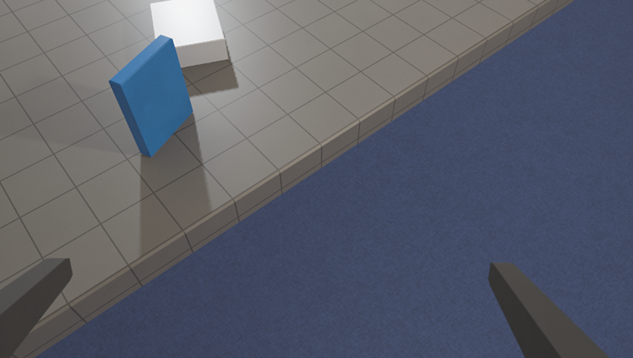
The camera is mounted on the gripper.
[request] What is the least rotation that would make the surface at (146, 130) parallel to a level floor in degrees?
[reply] 90°
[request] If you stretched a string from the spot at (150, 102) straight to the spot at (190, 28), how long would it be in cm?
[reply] 11.2 cm
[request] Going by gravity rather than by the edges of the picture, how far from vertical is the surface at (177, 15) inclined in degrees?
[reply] 90°
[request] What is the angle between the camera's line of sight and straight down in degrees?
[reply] 37°
